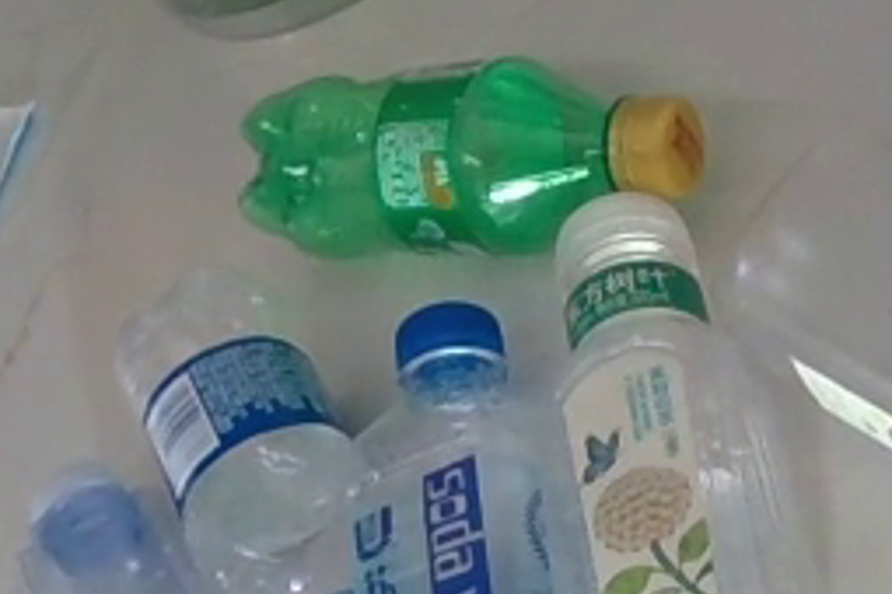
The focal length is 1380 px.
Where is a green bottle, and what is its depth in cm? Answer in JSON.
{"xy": [473, 151], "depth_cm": 40.6}
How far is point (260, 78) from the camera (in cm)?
57.3
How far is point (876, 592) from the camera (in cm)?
34.4
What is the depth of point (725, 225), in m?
0.42
